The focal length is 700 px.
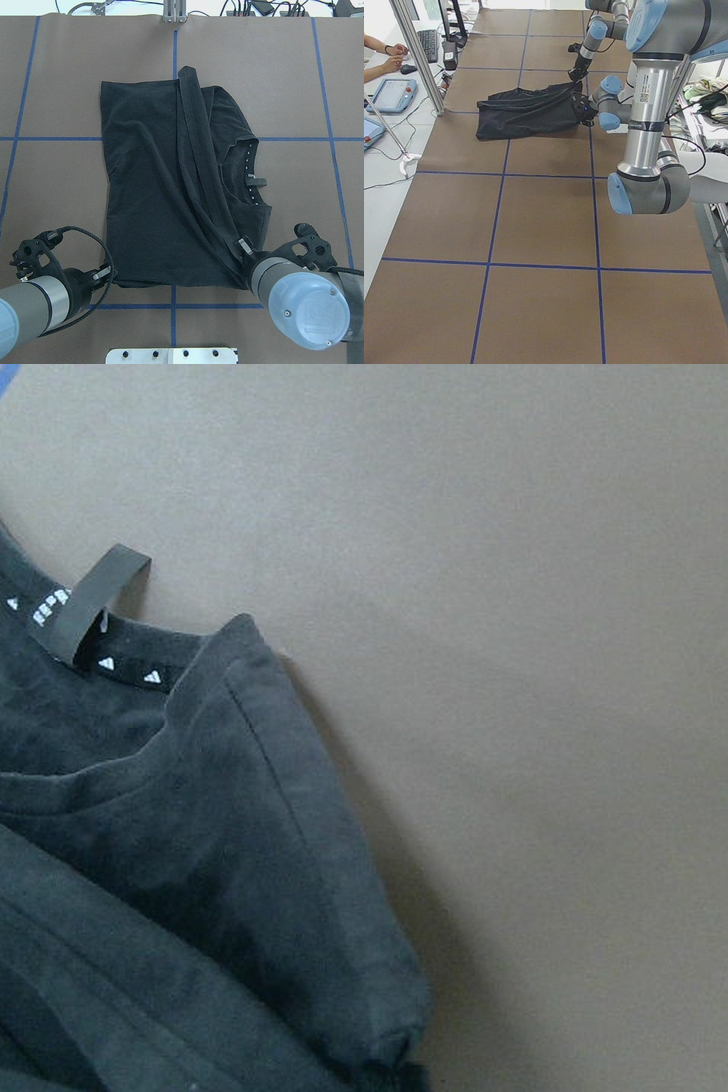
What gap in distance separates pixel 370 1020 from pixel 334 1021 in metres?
0.014

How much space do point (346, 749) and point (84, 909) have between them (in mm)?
99

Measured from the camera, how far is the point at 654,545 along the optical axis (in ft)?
0.764

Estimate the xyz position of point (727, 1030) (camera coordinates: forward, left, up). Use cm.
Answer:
(20.7, -10.5, -8.7)

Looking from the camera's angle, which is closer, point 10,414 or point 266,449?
point 266,449

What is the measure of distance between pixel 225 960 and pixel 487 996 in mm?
83

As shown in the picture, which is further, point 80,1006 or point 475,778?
point 475,778

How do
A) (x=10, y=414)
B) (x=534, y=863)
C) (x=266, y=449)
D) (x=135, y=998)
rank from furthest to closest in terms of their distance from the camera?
1. (x=10, y=414)
2. (x=266, y=449)
3. (x=534, y=863)
4. (x=135, y=998)

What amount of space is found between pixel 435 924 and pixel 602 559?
133mm

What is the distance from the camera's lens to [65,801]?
0.246 meters

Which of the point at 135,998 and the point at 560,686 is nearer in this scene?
the point at 135,998

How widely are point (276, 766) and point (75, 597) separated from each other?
0.419 ft

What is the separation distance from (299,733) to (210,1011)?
83mm

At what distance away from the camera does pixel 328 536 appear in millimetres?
261

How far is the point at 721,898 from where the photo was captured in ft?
0.698

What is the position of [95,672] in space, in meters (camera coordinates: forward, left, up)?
(0.267, 0.104, 0.021)

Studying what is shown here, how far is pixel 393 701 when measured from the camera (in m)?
0.246

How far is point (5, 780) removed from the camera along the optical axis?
0.256 metres

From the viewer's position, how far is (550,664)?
0.235 metres

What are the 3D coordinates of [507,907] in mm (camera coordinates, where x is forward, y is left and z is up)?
(227, -46, -57)

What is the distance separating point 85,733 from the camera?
0.264 m

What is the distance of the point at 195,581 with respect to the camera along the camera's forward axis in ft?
0.891

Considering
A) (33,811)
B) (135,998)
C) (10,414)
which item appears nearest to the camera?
(135,998)
